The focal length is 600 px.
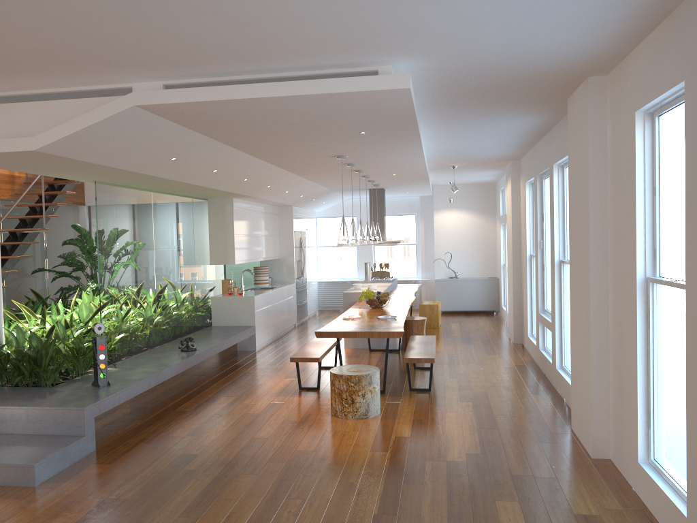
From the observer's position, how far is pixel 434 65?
3.84 m

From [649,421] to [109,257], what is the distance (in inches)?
203

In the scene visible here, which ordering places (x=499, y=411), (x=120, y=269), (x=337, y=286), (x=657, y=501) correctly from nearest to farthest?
(x=657, y=501) → (x=499, y=411) → (x=120, y=269) → (x=337, y=286)

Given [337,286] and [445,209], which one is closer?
[445,209]

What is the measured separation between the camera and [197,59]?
360 cm

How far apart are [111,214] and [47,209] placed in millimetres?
2240

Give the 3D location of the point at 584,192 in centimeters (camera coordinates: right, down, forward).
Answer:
(172, -50, 440)

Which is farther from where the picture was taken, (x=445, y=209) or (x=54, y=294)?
(x=445, y=209)

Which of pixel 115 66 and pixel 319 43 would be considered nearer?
pixel 319 43

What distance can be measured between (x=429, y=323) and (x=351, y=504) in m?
7.12

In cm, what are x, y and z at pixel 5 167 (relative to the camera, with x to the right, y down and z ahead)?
(-277, -76, 487)

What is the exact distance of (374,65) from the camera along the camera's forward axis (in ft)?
12.5

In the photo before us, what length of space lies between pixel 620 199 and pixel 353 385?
2.72 metres

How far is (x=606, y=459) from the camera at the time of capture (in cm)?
430

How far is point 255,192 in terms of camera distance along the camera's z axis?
28.0ft

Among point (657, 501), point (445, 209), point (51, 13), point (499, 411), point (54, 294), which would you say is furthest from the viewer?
point (445, 209)

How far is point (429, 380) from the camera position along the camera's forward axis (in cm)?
682

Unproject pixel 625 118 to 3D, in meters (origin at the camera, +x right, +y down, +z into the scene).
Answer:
(1.75, -0.90, 3.80)

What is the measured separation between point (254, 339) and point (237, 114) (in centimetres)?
517

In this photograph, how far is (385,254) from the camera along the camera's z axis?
13.8m

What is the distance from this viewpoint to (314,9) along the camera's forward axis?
112 inches

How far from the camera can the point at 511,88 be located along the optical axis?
4512 millimetres

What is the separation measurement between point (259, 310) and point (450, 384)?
11.8 feet
